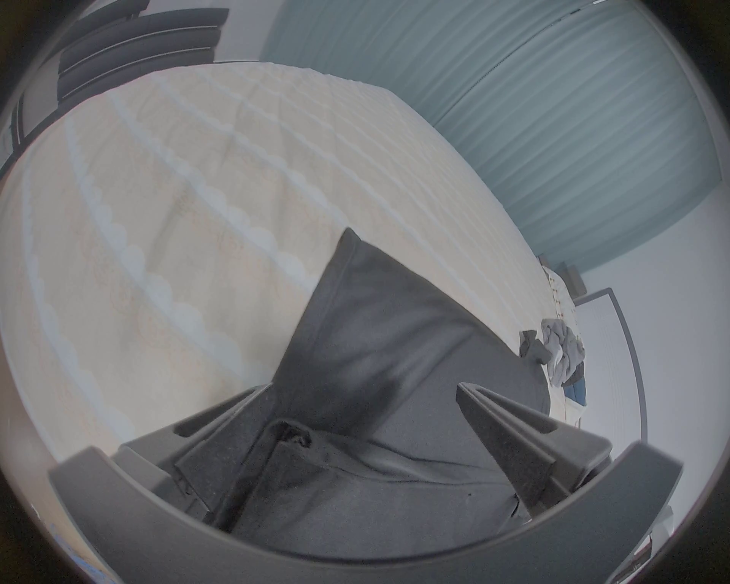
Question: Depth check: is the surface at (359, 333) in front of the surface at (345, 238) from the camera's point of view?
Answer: yes

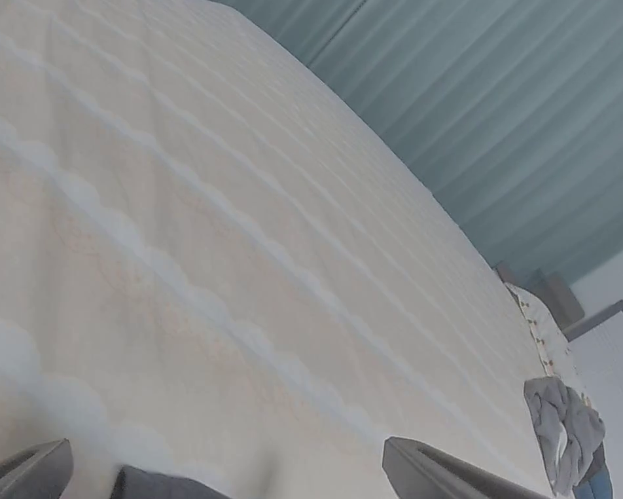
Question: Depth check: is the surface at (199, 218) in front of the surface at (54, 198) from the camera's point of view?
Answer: no

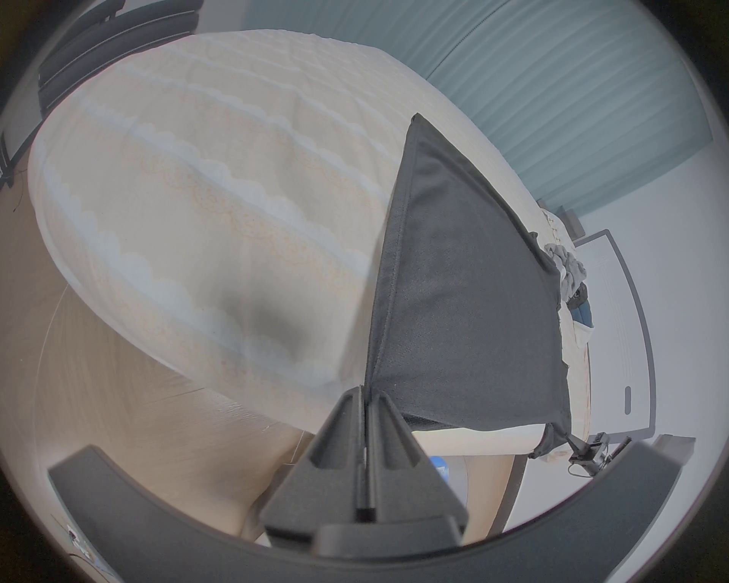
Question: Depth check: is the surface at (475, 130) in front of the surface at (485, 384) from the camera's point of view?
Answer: no

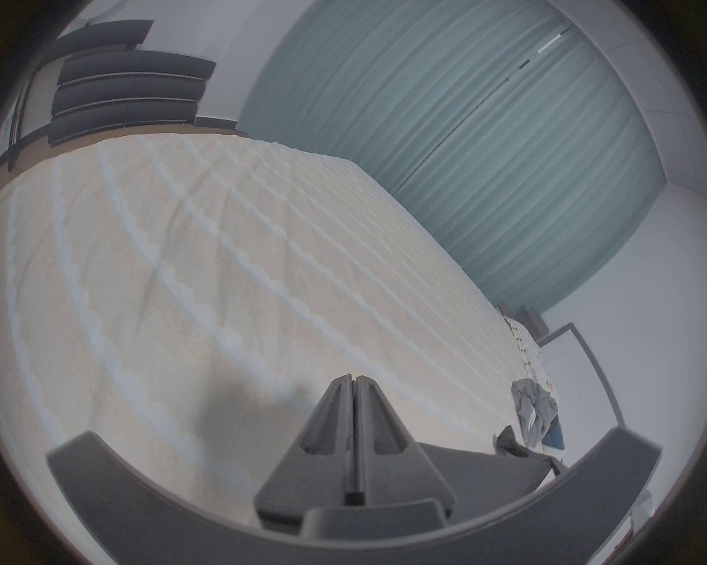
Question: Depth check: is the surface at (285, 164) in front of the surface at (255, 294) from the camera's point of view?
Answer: no

